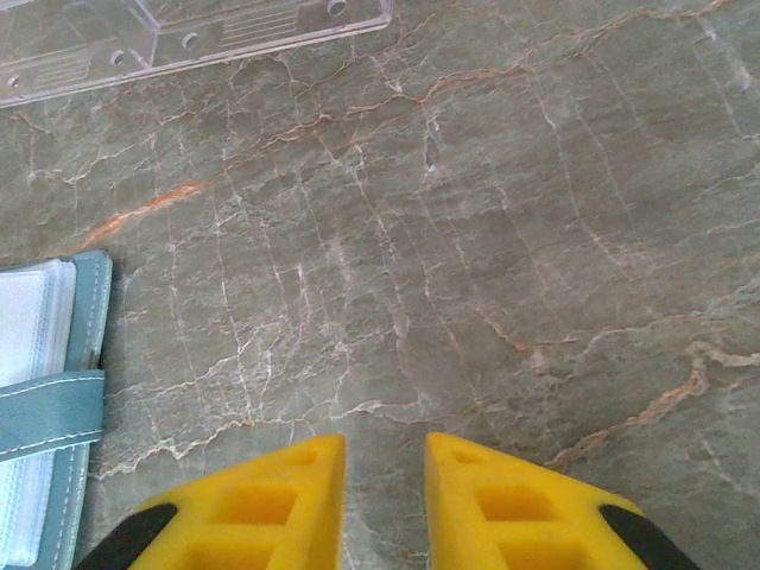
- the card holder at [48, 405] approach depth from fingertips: 3.6 cm
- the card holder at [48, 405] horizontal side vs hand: left
